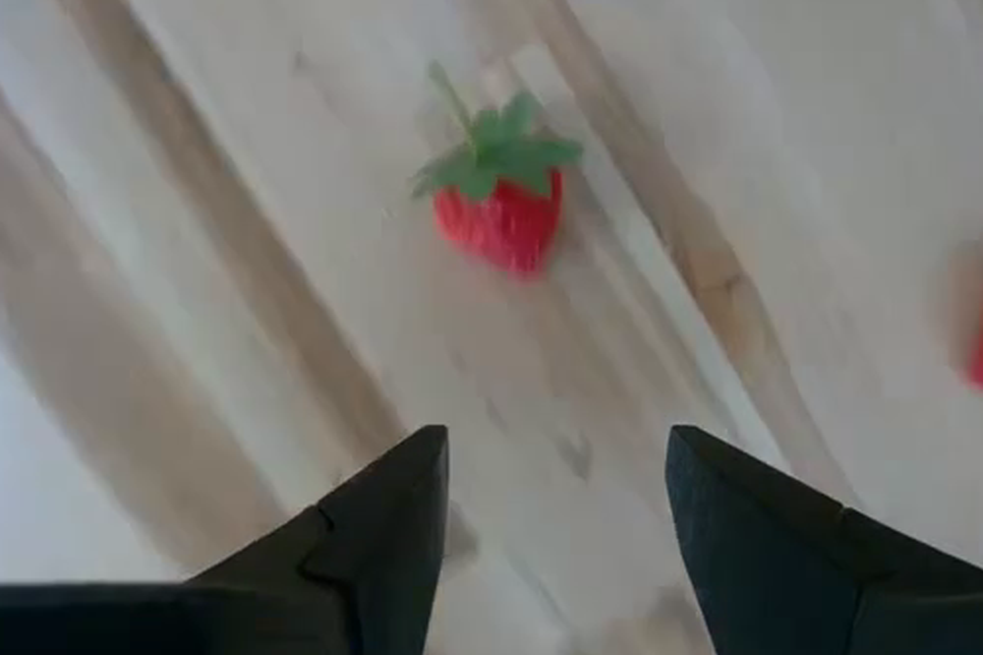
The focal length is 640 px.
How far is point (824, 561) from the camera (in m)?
0.063
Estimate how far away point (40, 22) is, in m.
0.173
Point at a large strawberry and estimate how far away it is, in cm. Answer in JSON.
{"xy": [492, 183], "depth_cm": 15.5}
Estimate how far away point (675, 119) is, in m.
0.170
